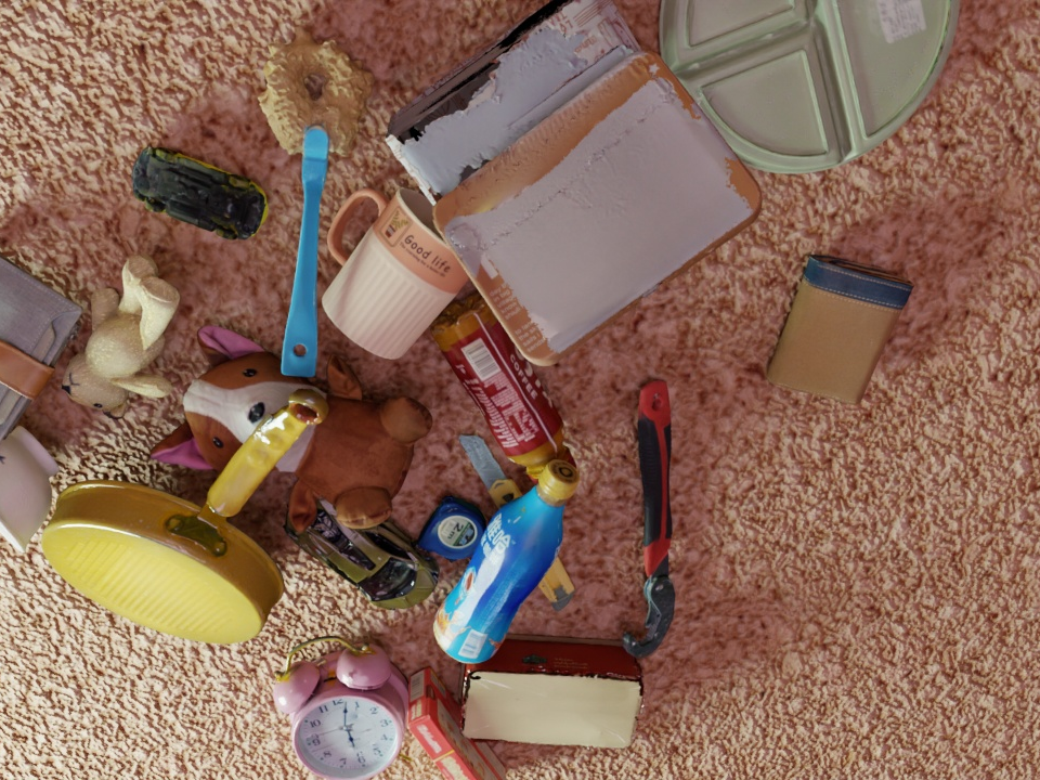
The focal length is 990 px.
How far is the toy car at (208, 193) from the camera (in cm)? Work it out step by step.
Edges: (132, 167), (264, 218)
Real span ≈ 10.8 cm
Span in the image = √((264 - 132)² + (218 - 167)²) = 142 px
Depth = focal length · real span / span in the image = 990 · 10.8 / 142 = 75.3 cm
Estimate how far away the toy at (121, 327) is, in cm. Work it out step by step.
Edges: (153, 261), (102, 412)
Real span ≈ 12.3 cm
Span in the image = √((153 - 102)² + (412 - 261)²) = 159 px
Depth = focal length · real span / span in the image = 990 · 12.3 / 159 = 76.6 cm
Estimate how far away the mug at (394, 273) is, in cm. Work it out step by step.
Edges: (398, 188), (398, 358)
Real span ≈ 13.1 cm
Span in the image = 358 - 188 = 170 px
Depth = focal length · real span / span in the image = 990 · 13.1 / 170 = 76.3 cm
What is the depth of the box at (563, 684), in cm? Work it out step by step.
Edges: (462, 684), (641, 697)
Real span ≈ 16.8 cm
Span in the image = √((641 - 462)² + (697 - 684)²) = 179 px
Depth = focal length · real span / span in the image = 990 · 16.8 / 179 = 92.9 cm
